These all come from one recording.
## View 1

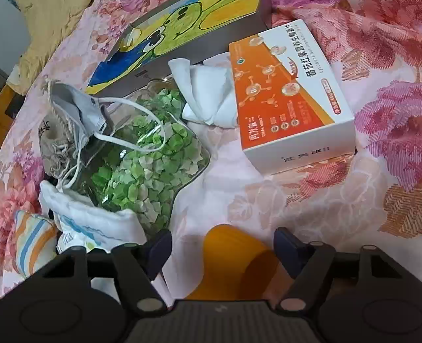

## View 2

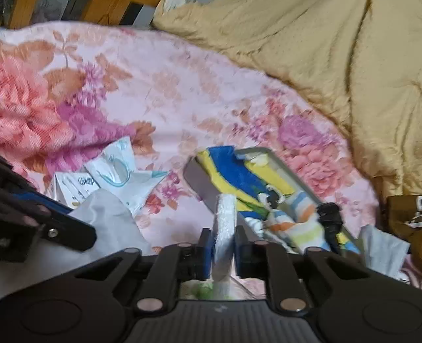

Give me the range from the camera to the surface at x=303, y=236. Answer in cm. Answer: 26.4
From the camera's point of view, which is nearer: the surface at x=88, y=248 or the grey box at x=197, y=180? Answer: surface at x=88, y=248
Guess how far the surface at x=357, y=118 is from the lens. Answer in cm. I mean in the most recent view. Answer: 61.4
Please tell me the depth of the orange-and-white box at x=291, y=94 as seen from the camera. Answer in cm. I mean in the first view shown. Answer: 15.5
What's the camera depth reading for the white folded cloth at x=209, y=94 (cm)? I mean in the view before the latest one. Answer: 23.3
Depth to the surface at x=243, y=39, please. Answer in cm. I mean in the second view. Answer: 72.5
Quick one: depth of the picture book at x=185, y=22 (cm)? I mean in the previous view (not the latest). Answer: 38.8
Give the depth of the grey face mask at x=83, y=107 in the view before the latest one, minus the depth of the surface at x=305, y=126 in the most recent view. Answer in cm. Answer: -43.0
